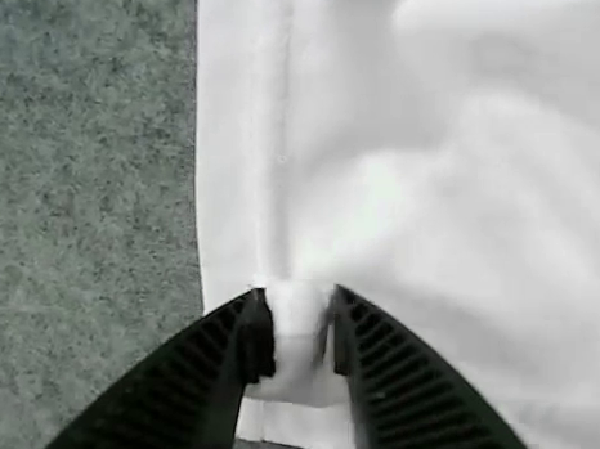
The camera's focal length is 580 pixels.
Checking: how far is pixel [71, 310] from my camera right now?
15.6 cm from the camera.
Pixel [370, 63] — depth?
Estimated at 13.5 cm.
Give me the depth of pixel [438, 345].
13.2 cm, roughly.
